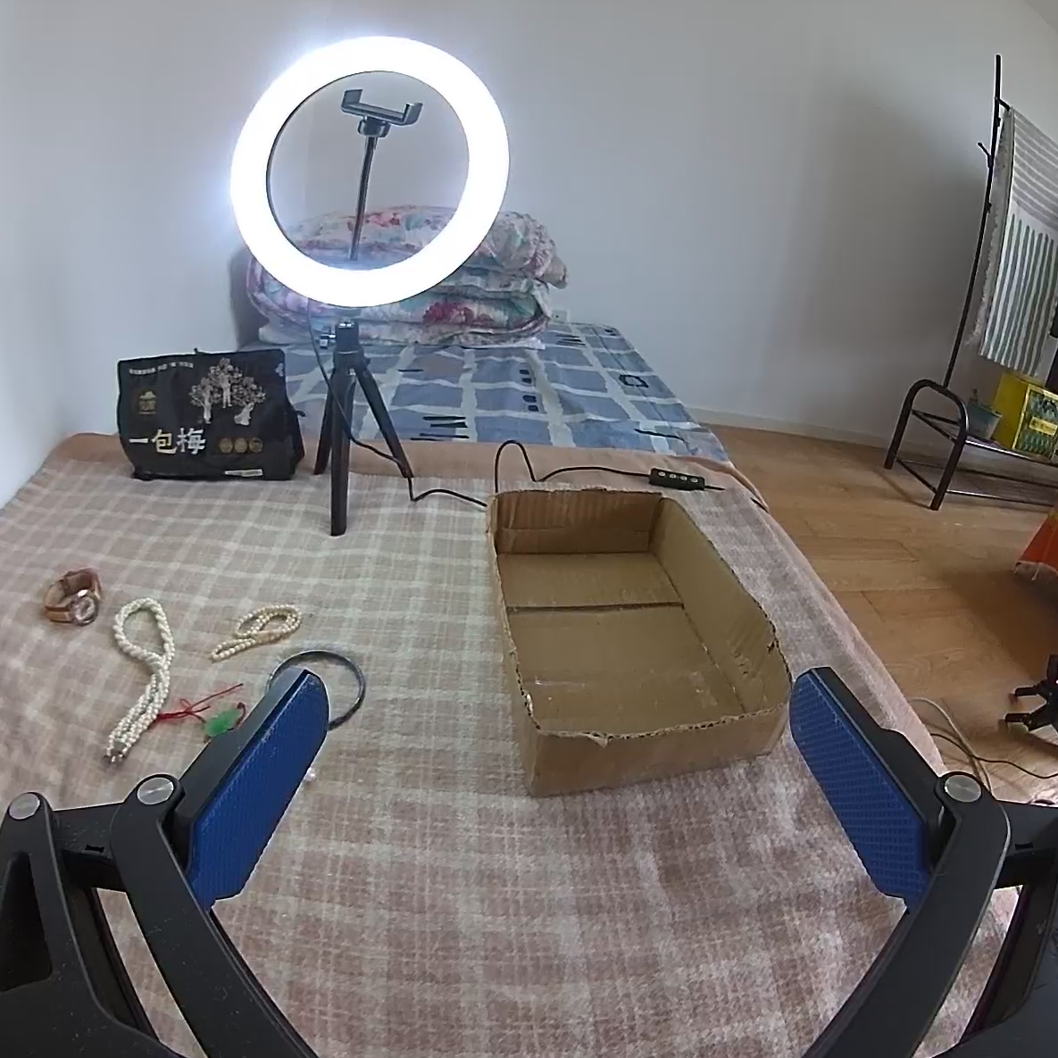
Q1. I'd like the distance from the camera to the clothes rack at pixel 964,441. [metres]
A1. ~1.426 m

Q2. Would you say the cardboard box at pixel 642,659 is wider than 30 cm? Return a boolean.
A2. False

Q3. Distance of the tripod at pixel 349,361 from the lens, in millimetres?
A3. ~500 mm

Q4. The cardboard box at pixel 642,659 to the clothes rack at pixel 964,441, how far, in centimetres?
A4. ~166.4 cm

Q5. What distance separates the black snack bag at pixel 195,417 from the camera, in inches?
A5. ~20.7 in

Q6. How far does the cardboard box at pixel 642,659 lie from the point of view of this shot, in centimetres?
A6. ~39.8 cm

